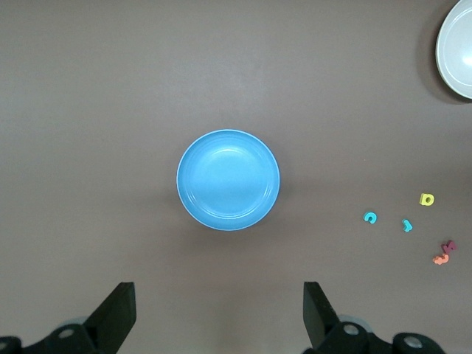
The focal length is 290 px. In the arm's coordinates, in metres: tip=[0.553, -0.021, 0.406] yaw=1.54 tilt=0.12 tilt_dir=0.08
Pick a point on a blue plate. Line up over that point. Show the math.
Blue plate: at (228, 176)
Spot straight below the gripper: (230, 170)
Offset right in the picture ≈ -0.003 m
Offset up in the picture ≈ -0.013 m
Picture right, in the arm's axes = (cos(yaw), sin(yaw)) = (cos(1.54), sin(1.54)) = (0.031, 1.000)
Picture up, in the arm's axes = (-sin(yaw), cos(yaw)) = (-1.000, 0.031)
Move = offset right × picture right + offset up × picture up = -0.003 × (0.031, 1.000) + (-0.013) × (-1.000, 0.031) = (0.013, -0.003) m
Target = tip + move = (0.553, -0.021) + (0.013, -0.003) = (0.566, -0.024) m
Length of the move = √(0.013² + (-0.003)²) = 0.013 m
Lined up already (within 0.02 m)? 0.013 < 0.02, so yes
